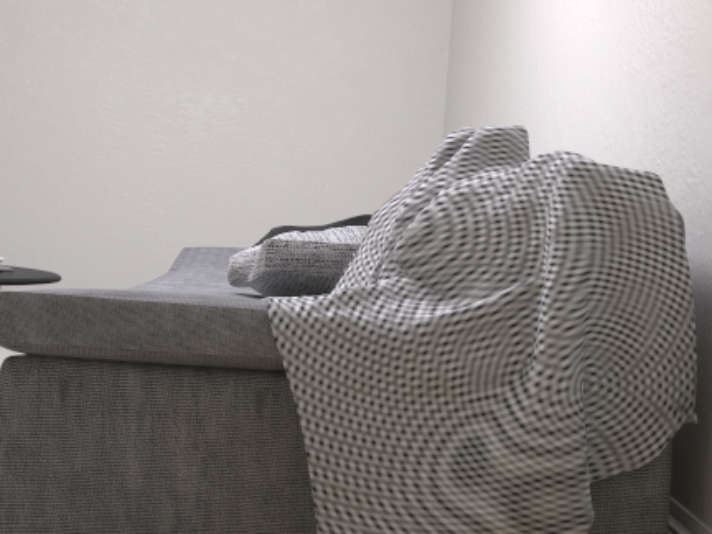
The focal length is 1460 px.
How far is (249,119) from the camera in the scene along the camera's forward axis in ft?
27.9

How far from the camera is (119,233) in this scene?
27.9ft

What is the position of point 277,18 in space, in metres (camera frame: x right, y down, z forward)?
(-0.46, -1.45, 8.48)

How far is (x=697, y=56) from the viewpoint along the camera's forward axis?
264cm

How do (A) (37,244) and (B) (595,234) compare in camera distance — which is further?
(A) (37,244)

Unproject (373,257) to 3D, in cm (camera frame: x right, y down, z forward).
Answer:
(3, -2, 273)

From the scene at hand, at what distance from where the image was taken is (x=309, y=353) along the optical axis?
2263mm

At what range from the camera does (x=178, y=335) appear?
227 centimetres

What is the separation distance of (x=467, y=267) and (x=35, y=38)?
655 centimetres

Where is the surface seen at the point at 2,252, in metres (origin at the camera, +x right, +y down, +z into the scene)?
(-2.00, -0.09, 8.49)

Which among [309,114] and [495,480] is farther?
[309,114]

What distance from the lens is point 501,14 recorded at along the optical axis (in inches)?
232

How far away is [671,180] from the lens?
9.17 feet

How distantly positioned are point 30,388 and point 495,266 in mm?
746

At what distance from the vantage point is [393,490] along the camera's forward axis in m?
2.25

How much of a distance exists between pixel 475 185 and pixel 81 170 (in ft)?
20.8

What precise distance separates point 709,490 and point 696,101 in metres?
0.71

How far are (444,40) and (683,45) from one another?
5.82 metres

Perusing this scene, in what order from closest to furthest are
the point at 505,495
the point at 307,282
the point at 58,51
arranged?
the point at 505,495 < the point at 307,282 < the point at 58,51

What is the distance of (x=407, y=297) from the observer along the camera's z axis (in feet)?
7.74

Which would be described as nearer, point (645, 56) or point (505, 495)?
point (505, 495)

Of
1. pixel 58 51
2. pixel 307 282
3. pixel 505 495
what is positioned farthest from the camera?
pixel 58 51

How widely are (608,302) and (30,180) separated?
659 centimetres
